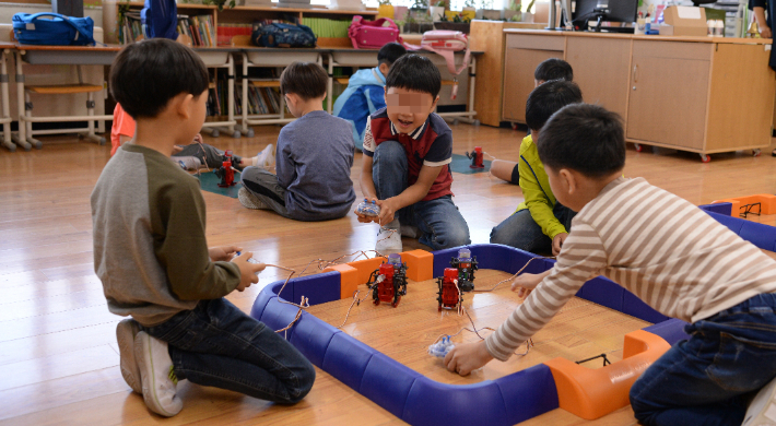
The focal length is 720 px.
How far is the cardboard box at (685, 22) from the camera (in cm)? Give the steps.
Endpoints: (664, 21), (706, 21)
True size ≈ 29.3 cm
Size in pixels = 706 - 664 = 42 px
Distance = focal length * true size / size in pixels = 720 * 29.3 / 42 = 502.3 cm
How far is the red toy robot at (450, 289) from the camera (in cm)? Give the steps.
Endpoints: (449, 267), (449, 309)
True size ≈ 11.8 cm
Size in pixels = 309 - 267 = 42 px
Distance = focal length * true size / size in pixels = 720 * 11.8 / 42 = 202.3 cm
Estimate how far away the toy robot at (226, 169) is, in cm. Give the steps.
Endpoints: (225, 151), (231, 186)
True size ≈ 18.3 cm
Size in pixels = sqrt((231 - 225)^2 + (186 - 151)^2) = 36 px
Distance = focal length * true size / size in pixels = 720 * 18.3 / 36 = 366.0 cm
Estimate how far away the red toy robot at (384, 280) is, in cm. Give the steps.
Endpoints: (394, 253), (394, 306)
True size ≈ 15.5 cm
Size in pixels = 306 - 253 = 53 px
Distance = focal length * true size / size in pixels = 720 * 15.5 / 53 = 210.6 cm
